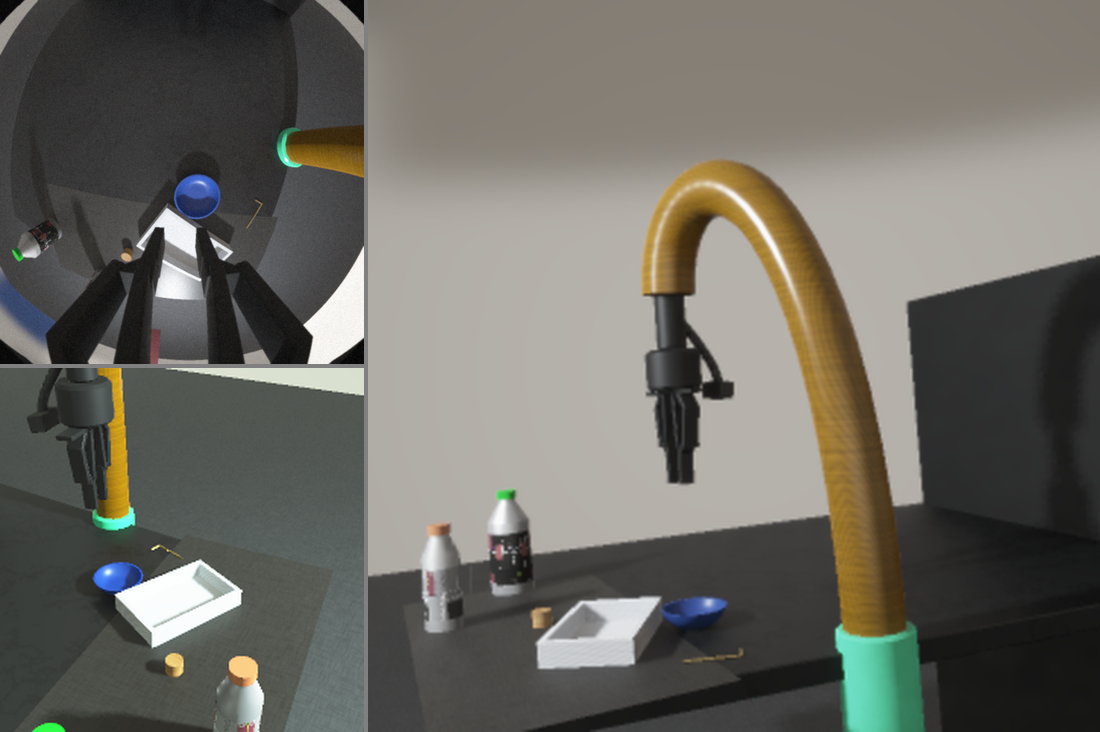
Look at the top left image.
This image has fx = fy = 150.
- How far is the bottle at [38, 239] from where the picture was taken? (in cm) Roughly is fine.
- 22 centimetres.
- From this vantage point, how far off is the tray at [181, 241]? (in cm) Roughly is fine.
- 31 centimetres.
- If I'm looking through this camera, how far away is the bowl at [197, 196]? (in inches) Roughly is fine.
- 11 inches.
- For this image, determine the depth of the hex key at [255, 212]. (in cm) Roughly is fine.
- 30 centimetres.
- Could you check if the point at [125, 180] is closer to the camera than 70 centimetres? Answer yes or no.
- Yes.
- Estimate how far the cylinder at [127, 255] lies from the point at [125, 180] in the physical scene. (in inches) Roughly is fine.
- 7 inches.
